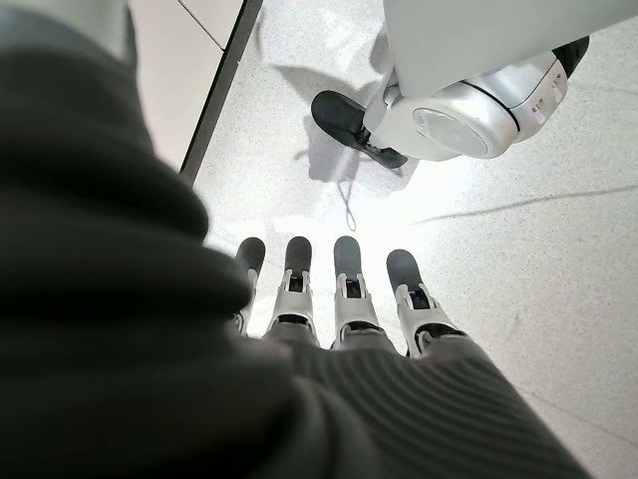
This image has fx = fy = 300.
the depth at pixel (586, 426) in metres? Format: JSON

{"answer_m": 0.487}

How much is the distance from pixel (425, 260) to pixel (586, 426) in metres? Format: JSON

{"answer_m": 0.386}

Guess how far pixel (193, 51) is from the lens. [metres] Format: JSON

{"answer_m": 0.397}

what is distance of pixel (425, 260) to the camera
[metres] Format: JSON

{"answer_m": 0.525}

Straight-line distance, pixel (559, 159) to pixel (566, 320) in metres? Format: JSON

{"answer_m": 0.263}

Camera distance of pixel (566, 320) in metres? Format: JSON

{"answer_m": 0.484}

